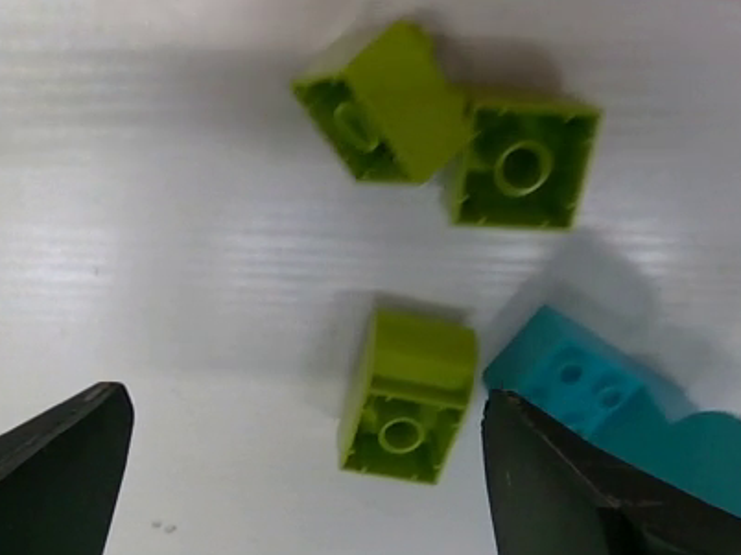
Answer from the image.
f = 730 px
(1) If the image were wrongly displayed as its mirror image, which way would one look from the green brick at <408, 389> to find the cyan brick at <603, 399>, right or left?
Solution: Left.
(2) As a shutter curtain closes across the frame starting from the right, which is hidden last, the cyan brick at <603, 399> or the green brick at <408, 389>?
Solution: The green brick.
